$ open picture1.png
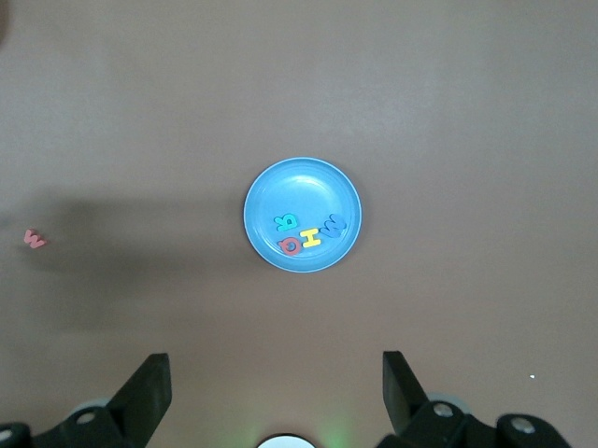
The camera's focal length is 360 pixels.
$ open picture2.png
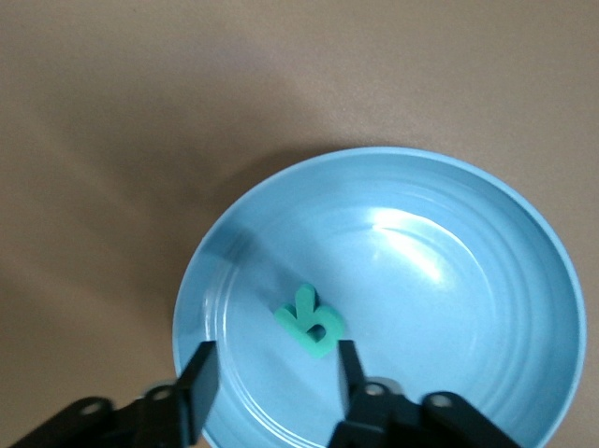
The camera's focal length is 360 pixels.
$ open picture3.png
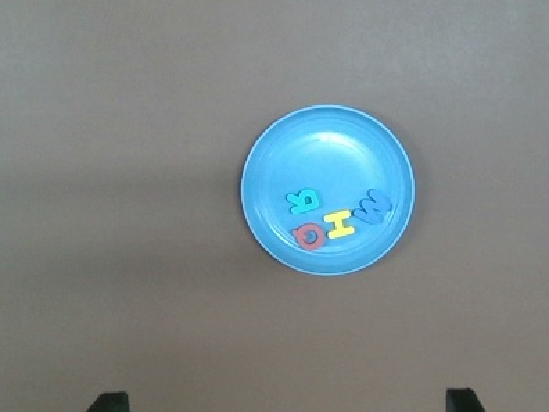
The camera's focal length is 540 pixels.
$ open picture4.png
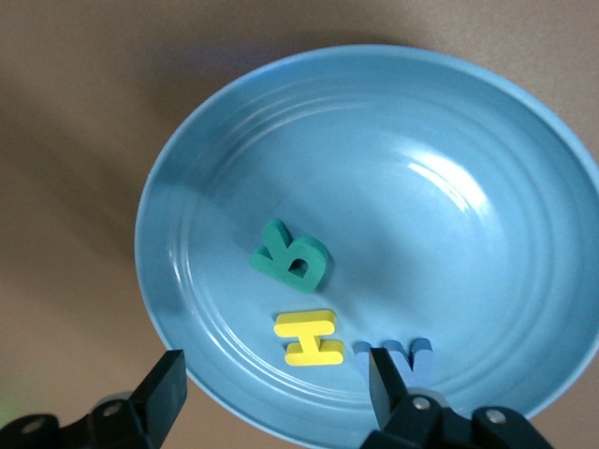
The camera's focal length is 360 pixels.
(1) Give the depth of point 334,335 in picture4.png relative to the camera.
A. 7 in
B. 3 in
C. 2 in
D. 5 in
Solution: A
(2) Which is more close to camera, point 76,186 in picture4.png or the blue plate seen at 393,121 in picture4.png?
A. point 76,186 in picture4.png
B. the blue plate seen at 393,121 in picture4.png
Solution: B
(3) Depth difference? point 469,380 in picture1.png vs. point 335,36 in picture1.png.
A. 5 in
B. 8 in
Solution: A
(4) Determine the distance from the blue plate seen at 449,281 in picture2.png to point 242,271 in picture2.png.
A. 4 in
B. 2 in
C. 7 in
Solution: A
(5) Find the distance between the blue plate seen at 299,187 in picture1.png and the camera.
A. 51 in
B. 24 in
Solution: B
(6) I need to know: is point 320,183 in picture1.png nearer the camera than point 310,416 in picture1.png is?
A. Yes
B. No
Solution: A
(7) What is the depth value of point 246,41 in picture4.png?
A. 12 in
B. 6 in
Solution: B
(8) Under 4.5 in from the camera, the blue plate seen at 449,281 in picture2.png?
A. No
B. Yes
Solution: A
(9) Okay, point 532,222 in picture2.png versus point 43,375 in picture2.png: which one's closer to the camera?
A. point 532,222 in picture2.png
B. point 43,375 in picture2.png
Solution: A
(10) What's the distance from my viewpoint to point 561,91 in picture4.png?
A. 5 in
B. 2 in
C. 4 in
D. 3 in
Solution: A
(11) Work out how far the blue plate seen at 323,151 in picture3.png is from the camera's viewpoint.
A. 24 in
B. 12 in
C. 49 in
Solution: A
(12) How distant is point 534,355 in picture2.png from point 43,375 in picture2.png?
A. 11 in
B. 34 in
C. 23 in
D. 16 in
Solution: A
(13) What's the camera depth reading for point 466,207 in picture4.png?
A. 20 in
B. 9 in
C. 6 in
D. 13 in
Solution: C
